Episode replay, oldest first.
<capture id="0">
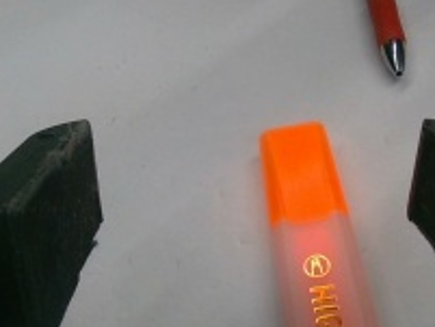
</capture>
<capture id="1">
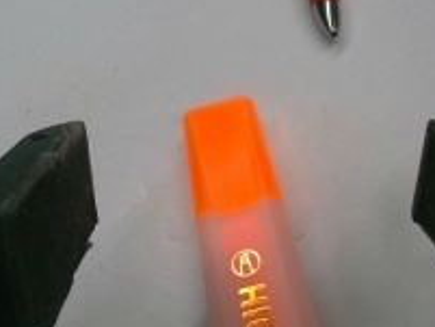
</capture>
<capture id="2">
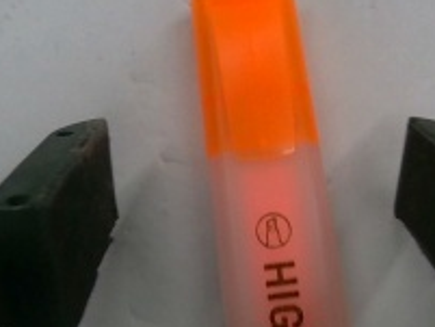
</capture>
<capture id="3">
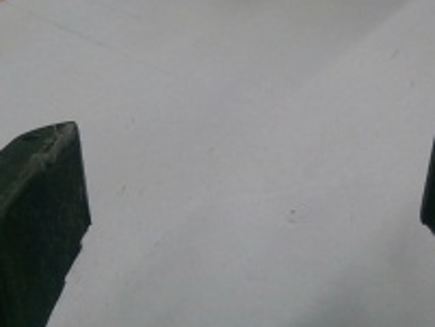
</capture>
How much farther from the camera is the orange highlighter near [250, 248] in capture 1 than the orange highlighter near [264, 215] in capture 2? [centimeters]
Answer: 2.2 cm
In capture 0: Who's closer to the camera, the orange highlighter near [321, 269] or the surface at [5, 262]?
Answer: the surface at [5, 262]
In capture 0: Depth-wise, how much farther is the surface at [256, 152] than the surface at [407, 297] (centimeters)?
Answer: 4.8 cm
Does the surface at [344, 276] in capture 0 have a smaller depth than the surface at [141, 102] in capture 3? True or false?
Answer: true
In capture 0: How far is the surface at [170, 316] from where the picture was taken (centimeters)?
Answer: 14.0 cm
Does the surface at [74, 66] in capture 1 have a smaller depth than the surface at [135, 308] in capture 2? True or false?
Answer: false
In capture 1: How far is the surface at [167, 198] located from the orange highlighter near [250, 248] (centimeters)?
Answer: 4.1 cm
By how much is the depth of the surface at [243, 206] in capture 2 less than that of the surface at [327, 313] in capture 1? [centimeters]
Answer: 2.1 cm
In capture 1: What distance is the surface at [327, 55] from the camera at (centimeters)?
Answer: 16.6 cm
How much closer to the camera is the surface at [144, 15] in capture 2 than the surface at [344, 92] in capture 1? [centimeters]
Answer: 3.7 cm
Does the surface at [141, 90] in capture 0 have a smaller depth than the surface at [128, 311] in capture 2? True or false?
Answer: false
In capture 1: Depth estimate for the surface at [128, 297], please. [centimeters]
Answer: 12.9 cm
